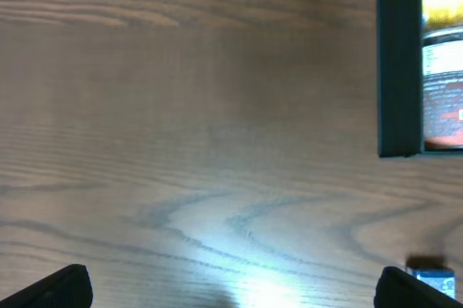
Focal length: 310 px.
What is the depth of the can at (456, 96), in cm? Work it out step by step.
Real size ≈ 10.1 cm
Endpoints: (456, 27), (456, 148)
Size in the image = 148 - 27 = 121 px
Distance from the camera = focal length · real size / size in the image = 310 · 10.1 / 121 = 25.9 cm
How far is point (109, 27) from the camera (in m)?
0.35
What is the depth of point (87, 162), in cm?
35.6
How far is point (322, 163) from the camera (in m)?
0.34
